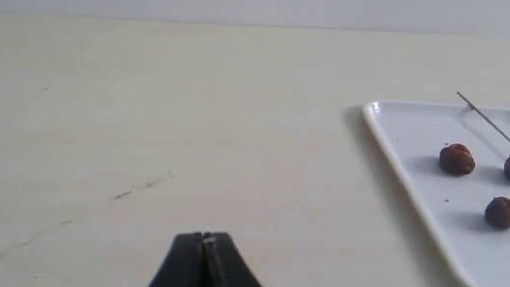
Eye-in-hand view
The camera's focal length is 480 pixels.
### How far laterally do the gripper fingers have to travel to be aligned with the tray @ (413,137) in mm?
214 mm right.

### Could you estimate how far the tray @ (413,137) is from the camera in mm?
481 mm.

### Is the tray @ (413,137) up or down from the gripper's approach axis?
Down.

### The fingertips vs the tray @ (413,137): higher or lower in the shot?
Lower.

